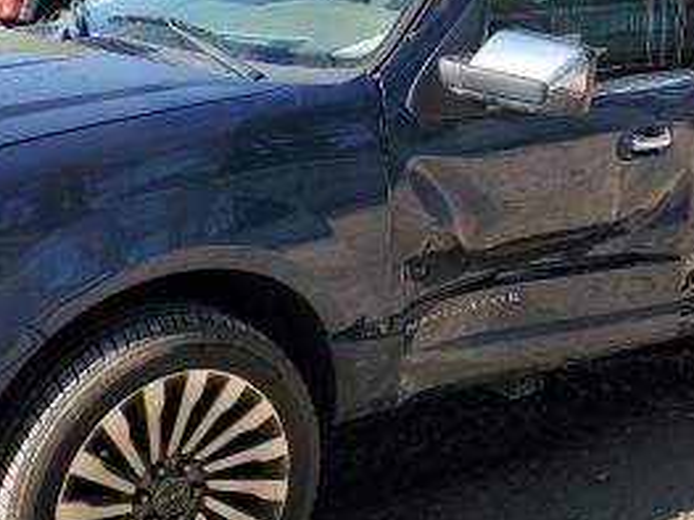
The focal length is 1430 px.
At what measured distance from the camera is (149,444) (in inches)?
129

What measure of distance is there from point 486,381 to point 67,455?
1339 millimetres

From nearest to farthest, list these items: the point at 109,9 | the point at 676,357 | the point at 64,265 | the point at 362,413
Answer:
the point at 64,265 < the point at 362,413 < the point at 109,9 < the point at 676,357

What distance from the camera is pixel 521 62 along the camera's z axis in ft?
11.6

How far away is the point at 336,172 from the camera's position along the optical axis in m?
3.48

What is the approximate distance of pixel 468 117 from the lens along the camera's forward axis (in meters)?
3.72

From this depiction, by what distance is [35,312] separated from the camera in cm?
304

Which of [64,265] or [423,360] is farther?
[423,360]

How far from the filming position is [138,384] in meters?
3.19

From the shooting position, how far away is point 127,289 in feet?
10.5

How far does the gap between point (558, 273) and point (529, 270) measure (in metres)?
0.12

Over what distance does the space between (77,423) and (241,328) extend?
46cm

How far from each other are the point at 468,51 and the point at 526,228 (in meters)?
0.51

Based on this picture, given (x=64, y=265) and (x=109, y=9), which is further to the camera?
(x=109, y=9)

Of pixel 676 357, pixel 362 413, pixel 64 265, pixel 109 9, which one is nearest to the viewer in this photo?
pixel 64 265

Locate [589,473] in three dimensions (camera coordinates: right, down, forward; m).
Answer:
(0.78, 0.69, 4.65)

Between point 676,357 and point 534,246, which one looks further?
point 676,357

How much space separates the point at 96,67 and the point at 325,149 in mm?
701

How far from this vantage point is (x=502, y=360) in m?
3.97

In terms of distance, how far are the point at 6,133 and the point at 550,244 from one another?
1576 millimetres

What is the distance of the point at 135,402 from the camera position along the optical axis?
3.22m

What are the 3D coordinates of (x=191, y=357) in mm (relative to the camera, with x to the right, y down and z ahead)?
(-355, 222, 3252)

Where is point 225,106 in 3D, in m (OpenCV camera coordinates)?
(-0.29, -0.36, 3.37)
